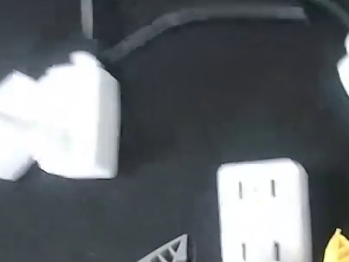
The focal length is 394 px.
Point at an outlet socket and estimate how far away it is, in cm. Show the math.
Location: (264, 227)
Edge pixels: (220, 249), (310, 244)
Span in pixels = sqrt((310 - 220)**2 + (249 - 244)**2) = 90 px
Real span ~ 3.1 cm
Depth = focal length * real span / span in pixels = 394 * 3.1 / 90 = 13.6 cm
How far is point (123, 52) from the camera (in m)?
0.19
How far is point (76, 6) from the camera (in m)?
0.21
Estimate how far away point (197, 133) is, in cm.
17.4
